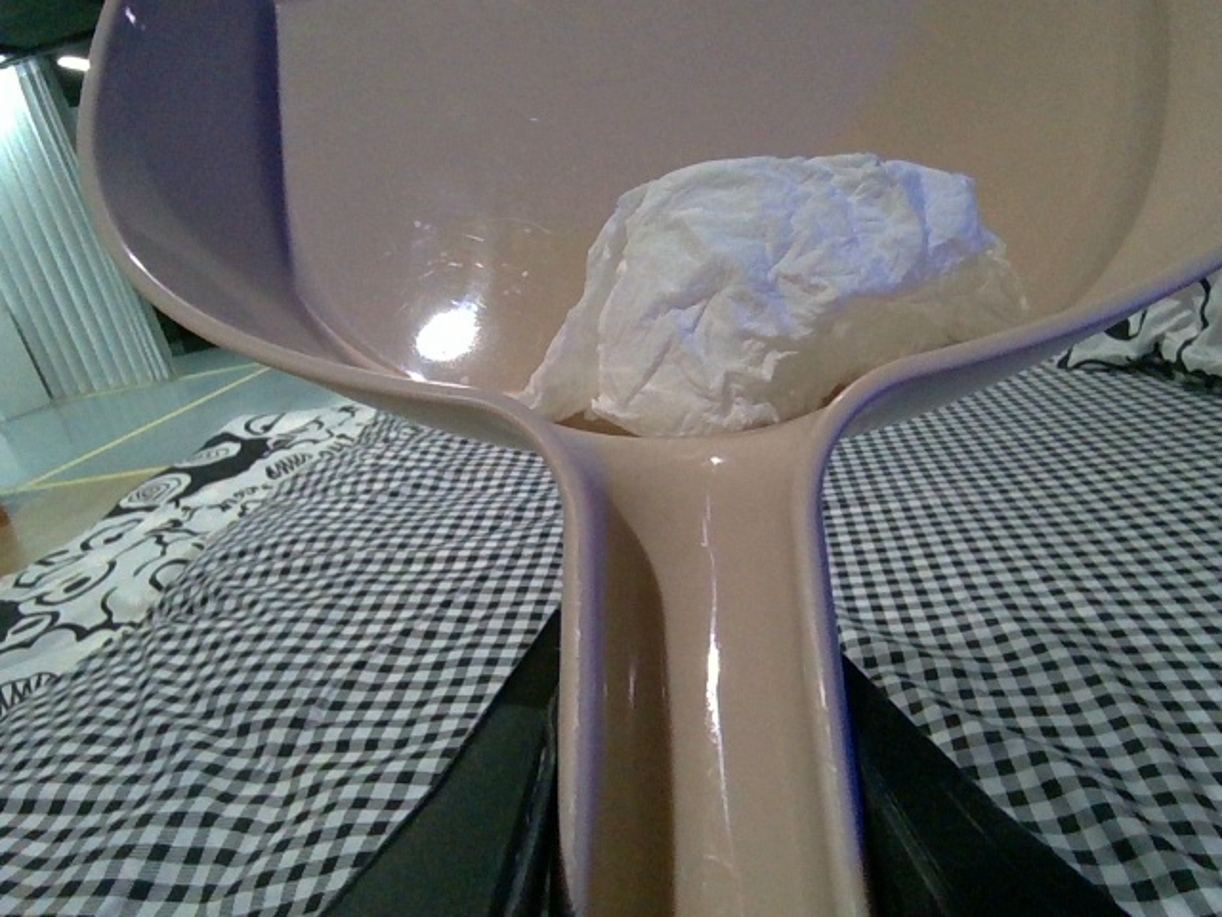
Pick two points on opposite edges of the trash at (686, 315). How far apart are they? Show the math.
Actual size ≈ 8.0 cm
Edge pixels: (530, 383), (972, 192)
Apparent size = √((972 − 530)² + (383 − 192)²) = 482 px
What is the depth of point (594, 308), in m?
0.13
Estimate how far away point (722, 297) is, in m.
0.11
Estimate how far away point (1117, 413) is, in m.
0.91
